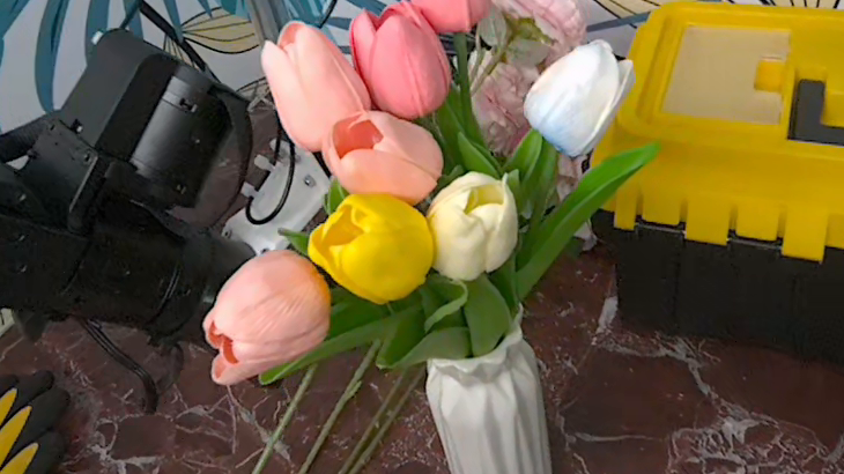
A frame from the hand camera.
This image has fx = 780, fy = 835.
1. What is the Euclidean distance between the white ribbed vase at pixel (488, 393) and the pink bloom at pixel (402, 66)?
16.8 cm
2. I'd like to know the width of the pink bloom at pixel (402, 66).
3.3 cm
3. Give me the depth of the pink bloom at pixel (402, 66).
30.0 cm
